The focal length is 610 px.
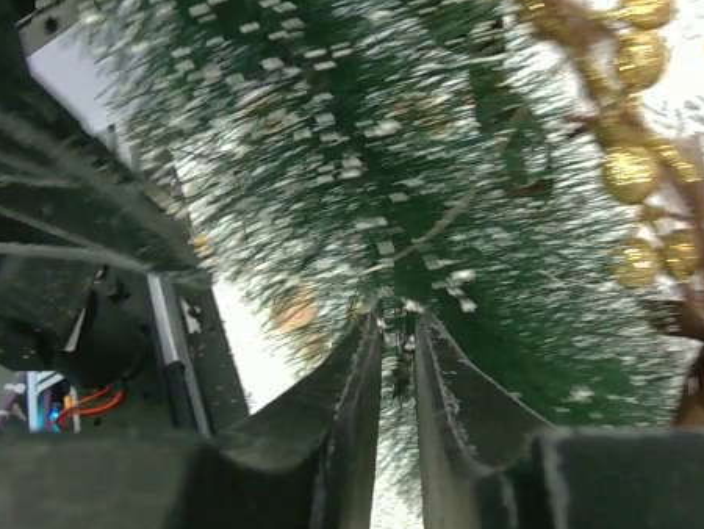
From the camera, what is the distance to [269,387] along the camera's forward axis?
439mm

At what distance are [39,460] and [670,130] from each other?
492 mm

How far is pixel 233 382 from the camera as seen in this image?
1.495 ft

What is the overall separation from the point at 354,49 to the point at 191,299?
0.414 meters

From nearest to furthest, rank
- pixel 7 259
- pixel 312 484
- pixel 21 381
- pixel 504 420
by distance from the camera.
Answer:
pixel 312 484 < pixel 504 420 < pixel 7 259 < pixel 21 381

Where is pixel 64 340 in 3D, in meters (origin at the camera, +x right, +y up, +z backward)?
(-0.180, -0.048, -0.401)

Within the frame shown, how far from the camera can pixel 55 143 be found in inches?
5.01

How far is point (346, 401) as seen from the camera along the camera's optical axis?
0.092 m

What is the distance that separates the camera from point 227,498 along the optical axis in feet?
0.135

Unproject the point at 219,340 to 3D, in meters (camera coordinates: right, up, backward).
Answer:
(-0.101, -0.058, -0.481)

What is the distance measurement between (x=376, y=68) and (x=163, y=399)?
37.6 centimetres

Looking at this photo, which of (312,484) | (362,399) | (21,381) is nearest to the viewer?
(312,484)

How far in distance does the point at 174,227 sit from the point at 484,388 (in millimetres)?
83

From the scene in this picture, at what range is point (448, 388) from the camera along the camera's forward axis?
9.5 cm

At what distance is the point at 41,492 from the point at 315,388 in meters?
0.065

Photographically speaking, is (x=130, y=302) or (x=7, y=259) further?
(x=130, y=302)

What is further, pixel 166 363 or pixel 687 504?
pixel 166 363

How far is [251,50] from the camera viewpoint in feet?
0.439

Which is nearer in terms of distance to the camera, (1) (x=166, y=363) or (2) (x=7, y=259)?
(2) (x=7, y=259)

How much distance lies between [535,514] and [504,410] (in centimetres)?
5.1

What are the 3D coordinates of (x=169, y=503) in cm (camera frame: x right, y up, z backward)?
(-1.0, -1.3, -3.3)

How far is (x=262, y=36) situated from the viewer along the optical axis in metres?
0.132

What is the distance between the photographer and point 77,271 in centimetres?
40.3
